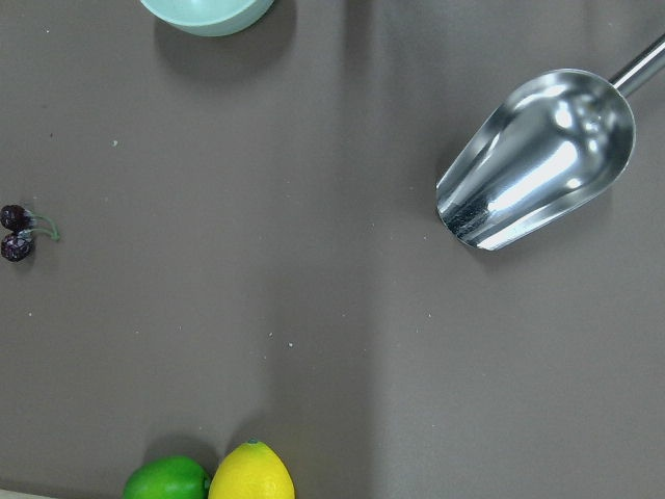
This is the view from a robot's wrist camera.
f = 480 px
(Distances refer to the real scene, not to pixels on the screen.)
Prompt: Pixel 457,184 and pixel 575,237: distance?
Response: roughly 10.0 centimeters

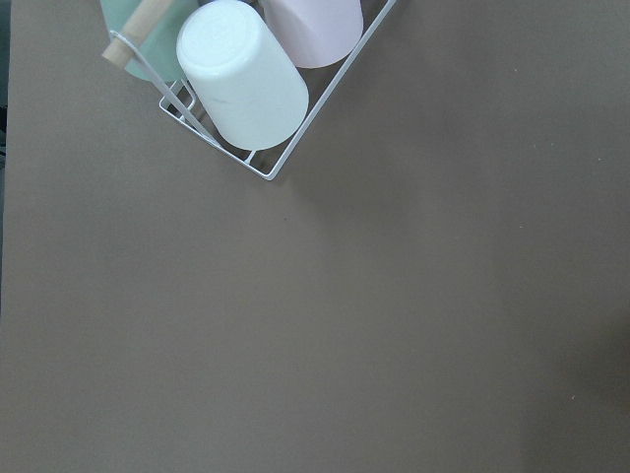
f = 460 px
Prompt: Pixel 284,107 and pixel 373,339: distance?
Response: roughly 20.8 centimeters

